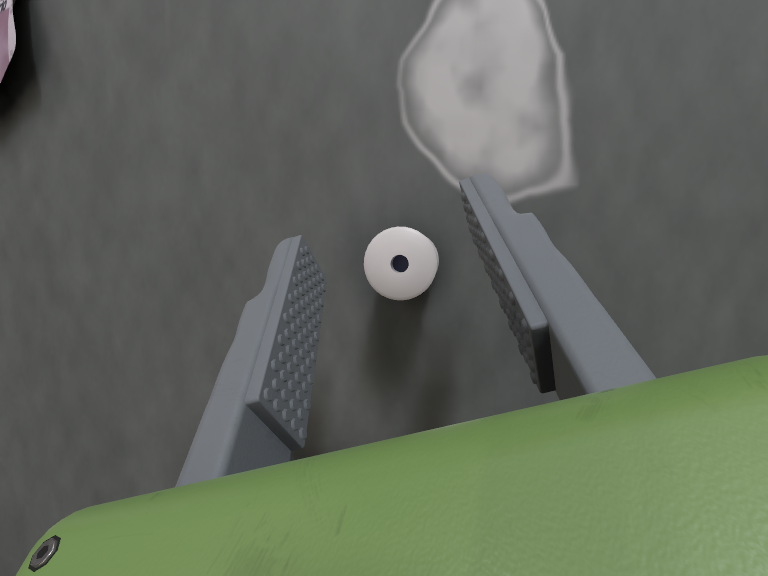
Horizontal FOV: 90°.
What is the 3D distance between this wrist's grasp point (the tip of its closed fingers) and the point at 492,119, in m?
0.077

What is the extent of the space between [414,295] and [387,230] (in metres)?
0.027

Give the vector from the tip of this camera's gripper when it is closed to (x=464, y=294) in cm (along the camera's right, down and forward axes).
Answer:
(3.8, 2.8, 4.0)

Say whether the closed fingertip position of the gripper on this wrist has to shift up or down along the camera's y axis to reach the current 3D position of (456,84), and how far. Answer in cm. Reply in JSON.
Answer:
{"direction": "up", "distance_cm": 6.9}

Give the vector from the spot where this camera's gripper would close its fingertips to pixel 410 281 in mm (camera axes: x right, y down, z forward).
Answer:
(9, 22, 0)

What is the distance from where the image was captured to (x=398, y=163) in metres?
0.183

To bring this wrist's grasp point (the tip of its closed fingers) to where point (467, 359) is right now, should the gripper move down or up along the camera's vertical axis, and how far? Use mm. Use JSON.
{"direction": "down", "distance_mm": 59}

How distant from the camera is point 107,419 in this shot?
224 mm

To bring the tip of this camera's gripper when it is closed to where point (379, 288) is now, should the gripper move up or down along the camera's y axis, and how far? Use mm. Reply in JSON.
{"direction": "down", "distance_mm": 25}

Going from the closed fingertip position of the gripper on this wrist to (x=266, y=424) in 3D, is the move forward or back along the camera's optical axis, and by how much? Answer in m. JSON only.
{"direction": "back", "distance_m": 0.057}

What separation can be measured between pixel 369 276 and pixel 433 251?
2.6 centimetres

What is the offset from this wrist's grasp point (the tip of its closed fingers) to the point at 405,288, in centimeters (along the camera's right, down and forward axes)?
(0.7, 2.5, 0.1)

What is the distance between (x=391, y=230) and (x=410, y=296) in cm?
2.6

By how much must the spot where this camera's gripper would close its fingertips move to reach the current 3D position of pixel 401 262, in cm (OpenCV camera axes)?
(0.6, 1.5, 0.6)

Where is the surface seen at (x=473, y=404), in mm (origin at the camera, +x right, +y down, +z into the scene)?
(44, 57, 189)

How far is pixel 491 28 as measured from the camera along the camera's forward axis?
0.170 metres

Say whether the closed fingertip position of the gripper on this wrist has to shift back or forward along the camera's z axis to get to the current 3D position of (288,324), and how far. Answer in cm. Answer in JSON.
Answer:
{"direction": "back", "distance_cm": 3.9}

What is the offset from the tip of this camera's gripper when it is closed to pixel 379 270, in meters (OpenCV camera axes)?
(-0.003, 0.018, 0.002)

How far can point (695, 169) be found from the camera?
164 mm

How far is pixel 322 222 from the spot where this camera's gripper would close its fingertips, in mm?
58
